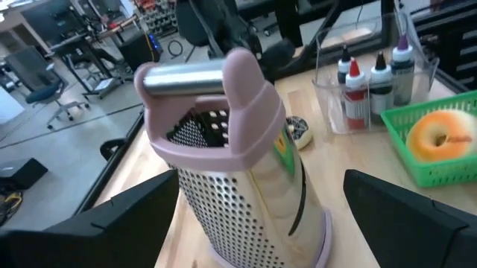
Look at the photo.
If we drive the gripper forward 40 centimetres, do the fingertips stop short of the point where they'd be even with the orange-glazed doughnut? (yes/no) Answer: no
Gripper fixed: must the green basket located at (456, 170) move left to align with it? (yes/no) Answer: yes
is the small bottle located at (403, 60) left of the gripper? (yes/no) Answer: no
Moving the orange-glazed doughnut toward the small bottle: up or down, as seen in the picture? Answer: up
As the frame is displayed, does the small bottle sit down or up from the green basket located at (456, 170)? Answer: up
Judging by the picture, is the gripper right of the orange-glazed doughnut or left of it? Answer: left
